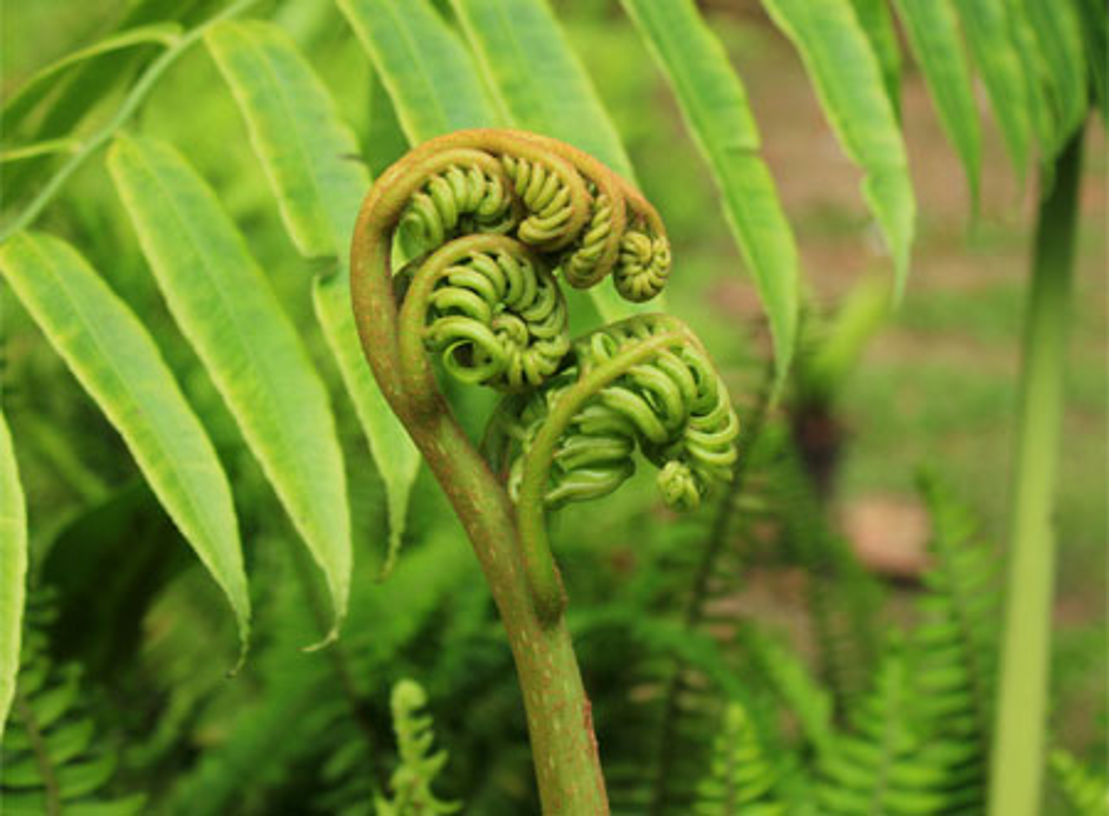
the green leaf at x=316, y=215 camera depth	42 cm
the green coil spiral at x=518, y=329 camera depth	33 cm
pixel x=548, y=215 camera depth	33 cm
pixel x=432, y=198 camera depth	32 cm
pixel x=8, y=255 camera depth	42 cm
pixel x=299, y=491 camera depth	40 cm
